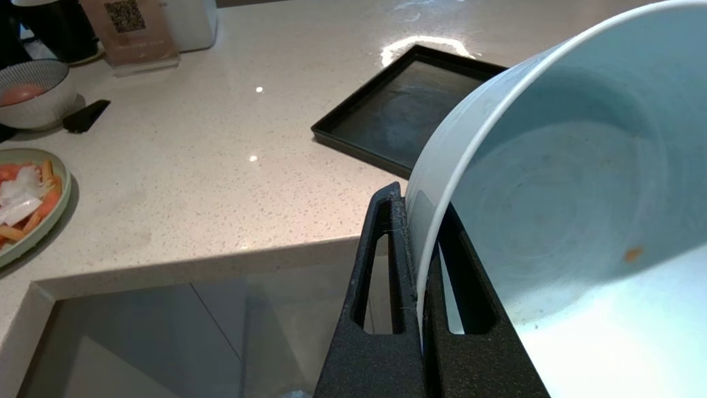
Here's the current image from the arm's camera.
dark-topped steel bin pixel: not found
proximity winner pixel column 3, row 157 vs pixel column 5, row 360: pixel column 5, row 360
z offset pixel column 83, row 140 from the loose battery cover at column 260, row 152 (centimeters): not found
